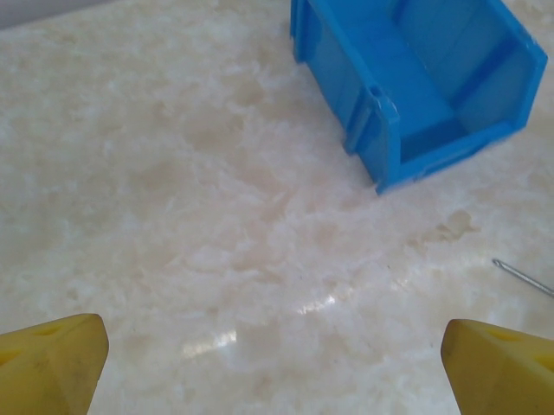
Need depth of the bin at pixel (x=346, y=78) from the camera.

roughly 32.0 cm

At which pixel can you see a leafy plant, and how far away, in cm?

no leafy plant in this image

